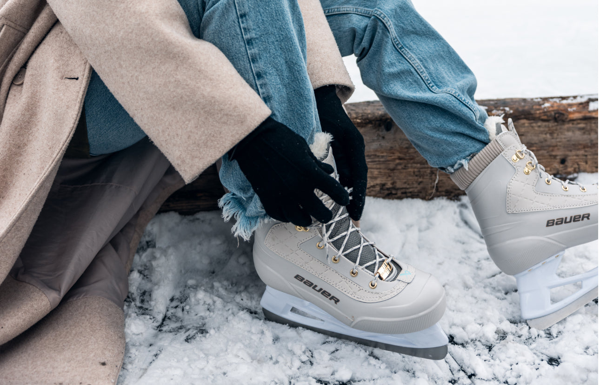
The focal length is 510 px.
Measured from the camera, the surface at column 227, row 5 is 54.6cm away.
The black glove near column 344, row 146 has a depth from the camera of 65.4cm.
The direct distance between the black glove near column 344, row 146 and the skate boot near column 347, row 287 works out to 18.3cm.
